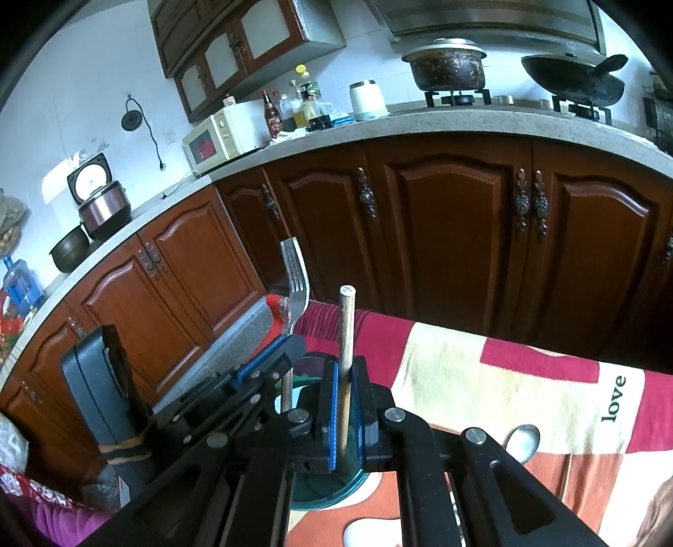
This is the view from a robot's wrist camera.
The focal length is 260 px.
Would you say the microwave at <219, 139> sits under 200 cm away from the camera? yes
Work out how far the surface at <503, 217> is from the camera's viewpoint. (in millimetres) Roughly 476 mm.
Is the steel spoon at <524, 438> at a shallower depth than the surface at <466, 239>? yes
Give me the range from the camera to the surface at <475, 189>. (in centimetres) 47.6 cm.
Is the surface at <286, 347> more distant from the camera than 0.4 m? no
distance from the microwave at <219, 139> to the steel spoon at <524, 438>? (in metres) roughly 1.492 m
